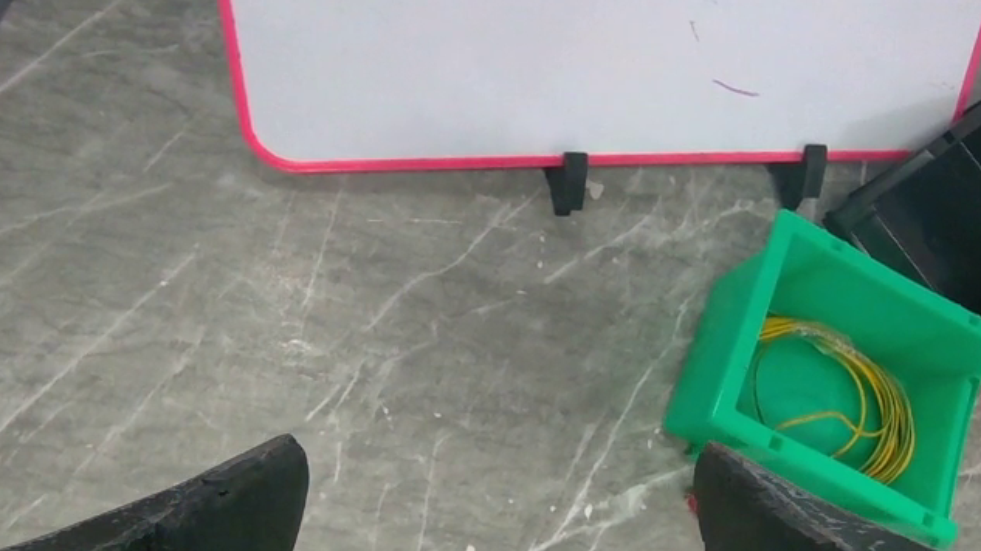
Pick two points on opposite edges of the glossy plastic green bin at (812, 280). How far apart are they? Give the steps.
Actual size ≈ 16.5 cm
Edge pixels: (701, 319), (969, 419)
Size in pixels = √((969 - 701)² + (419 - 319)²) = 286 px
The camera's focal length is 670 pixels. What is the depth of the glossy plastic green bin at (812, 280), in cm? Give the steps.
Distance = focal length · actual size / size in pixels = 670 · 16.5 / 286 = 38.7 cm
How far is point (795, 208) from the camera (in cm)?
42.2
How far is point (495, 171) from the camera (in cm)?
38.9
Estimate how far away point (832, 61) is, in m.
0.377
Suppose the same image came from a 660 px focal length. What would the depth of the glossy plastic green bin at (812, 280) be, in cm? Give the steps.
Distance = focal length · actual size / size in pixels = 660 · 16.5 / 286 = 38.1 cm
